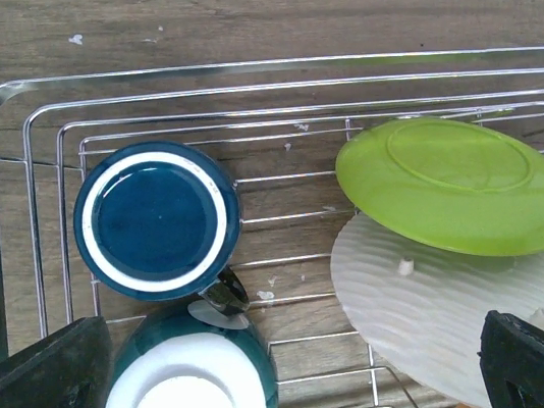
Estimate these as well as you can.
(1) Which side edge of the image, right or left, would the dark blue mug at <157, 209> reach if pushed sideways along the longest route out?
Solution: right
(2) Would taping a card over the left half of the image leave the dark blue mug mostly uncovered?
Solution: no
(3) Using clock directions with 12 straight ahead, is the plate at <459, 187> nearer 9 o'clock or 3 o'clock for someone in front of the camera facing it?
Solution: 9 o'clock
